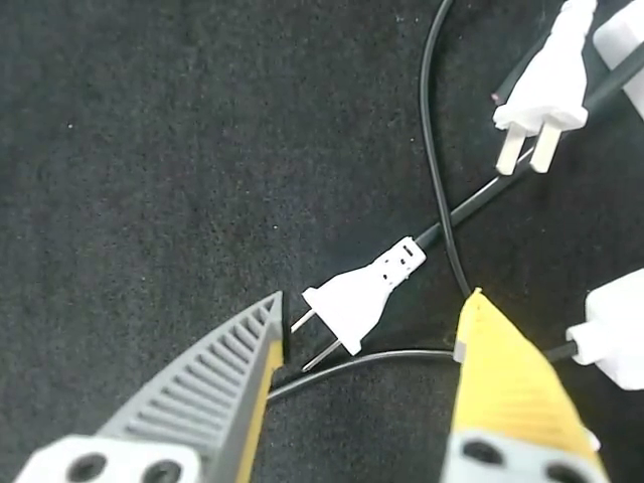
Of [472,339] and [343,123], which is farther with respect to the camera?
[343,123]

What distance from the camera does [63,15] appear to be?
148mm

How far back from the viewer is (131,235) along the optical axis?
0.152 metres

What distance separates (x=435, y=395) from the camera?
0.496ft

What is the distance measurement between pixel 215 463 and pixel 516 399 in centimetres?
6.1

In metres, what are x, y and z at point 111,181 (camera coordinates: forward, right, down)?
(0.151, -0.066, -0.018)

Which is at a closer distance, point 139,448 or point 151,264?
point 139,448

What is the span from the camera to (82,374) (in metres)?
0.156

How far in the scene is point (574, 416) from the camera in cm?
9.0

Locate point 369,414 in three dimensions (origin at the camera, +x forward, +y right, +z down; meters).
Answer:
(0.152, 0.019, 0.059)

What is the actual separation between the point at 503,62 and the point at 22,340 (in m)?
0.182

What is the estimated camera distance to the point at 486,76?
143mm

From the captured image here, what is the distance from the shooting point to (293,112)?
0.147 m

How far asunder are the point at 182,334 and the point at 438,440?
92 mm

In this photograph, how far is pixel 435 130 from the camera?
0.477 feet

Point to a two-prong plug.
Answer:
(351,302)

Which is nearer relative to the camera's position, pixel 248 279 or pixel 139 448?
pixel 139 448

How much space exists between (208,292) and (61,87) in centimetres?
8.2
